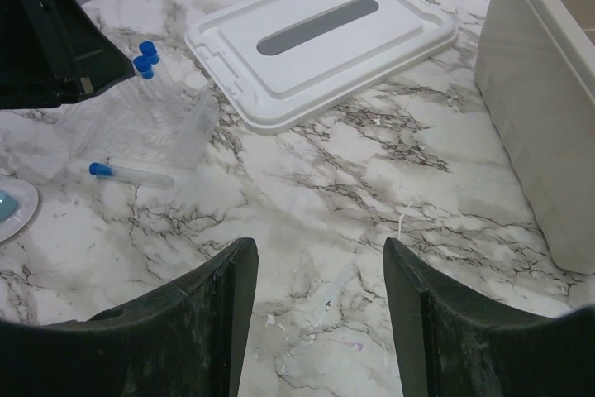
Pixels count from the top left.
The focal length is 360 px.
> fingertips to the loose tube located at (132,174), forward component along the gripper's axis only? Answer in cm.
I'd say 16.1 centimetres.
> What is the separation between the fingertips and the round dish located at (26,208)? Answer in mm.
Close to 330 millimetres.
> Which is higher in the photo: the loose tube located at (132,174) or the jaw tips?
In the photo, the loose tube located at (132,174) appears higher than the jaw tips.
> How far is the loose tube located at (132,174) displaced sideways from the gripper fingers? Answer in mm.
Looks like 188 millimetres to the left.
